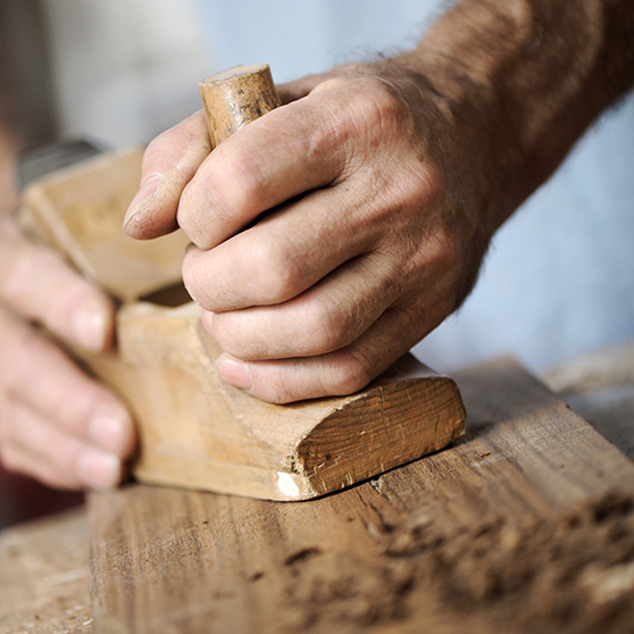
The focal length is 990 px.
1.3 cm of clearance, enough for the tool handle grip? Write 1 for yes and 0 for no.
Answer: 0
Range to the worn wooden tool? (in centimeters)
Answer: 38.0 cm.
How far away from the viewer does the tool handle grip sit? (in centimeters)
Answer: 33.2 cm.
